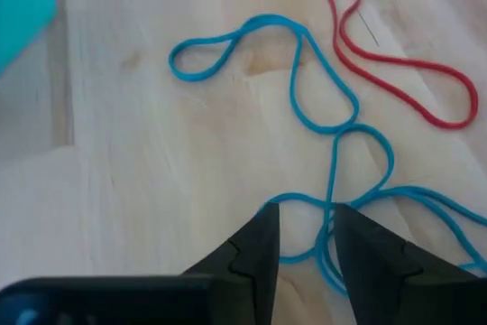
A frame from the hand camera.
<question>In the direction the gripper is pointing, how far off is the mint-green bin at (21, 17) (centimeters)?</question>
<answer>7.3</answer>
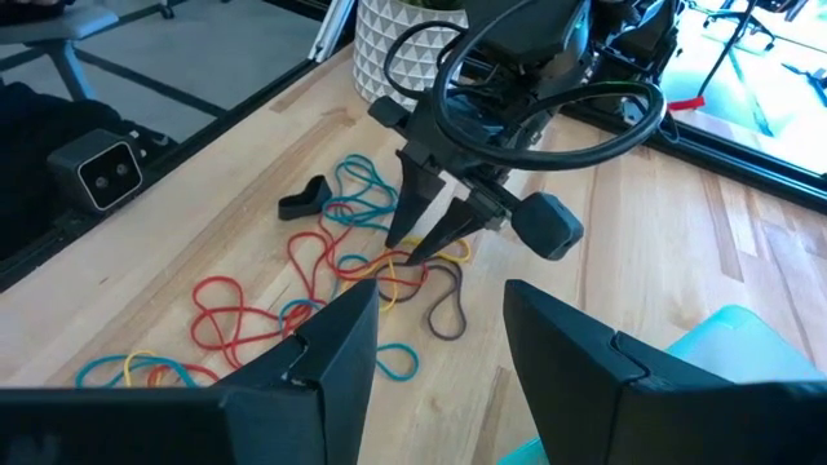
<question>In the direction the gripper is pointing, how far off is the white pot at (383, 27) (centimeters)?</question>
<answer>38.3</answer>
